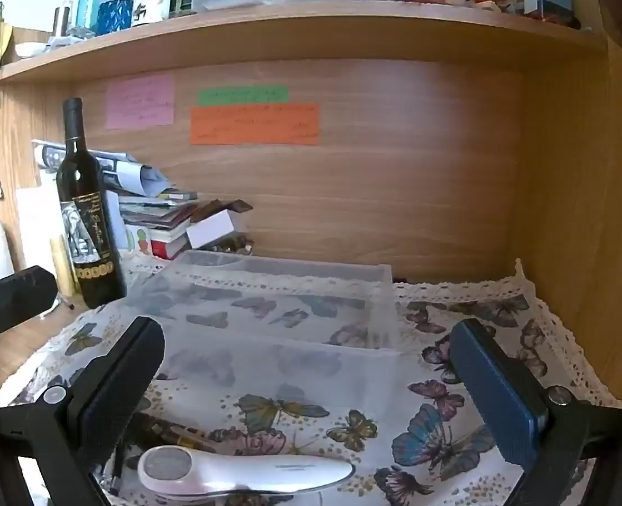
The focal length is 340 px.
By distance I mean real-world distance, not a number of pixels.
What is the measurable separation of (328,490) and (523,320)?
1.070ft

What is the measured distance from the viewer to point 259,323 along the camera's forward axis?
0.401m

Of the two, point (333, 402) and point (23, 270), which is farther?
point (333, 402)

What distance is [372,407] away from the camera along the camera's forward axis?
0.905 ft

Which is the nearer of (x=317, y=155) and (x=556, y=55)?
(x=556, y=55)

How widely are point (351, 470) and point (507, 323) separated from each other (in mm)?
289

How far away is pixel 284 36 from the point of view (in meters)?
0.302

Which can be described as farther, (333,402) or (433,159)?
(433,159)

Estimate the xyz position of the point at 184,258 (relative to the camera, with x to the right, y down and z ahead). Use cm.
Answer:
(-16.3, 0.9, 42.2)

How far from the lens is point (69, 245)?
14.82 inches

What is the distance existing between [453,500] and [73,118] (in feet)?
1.795

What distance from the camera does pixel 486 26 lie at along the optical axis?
22.0cm

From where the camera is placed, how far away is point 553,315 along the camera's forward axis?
0.326 metres

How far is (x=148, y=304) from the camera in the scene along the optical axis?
0.413 meters

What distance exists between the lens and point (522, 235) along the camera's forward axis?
0.432 m

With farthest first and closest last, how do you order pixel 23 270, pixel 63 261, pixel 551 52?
pixel 63 261
pixel 551 52
pixel 23 270

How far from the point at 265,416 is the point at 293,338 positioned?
4.74 inches

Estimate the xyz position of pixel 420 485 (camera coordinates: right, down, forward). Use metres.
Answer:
(0.079, 0.170, 0.199)

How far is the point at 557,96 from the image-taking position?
307 mm

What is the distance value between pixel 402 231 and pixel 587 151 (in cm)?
30.0

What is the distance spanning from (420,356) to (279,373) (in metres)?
0.151

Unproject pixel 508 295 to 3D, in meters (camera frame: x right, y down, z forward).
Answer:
(0.274, 0.063, 0.418)

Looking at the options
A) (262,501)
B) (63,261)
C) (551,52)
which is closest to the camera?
(262,501)
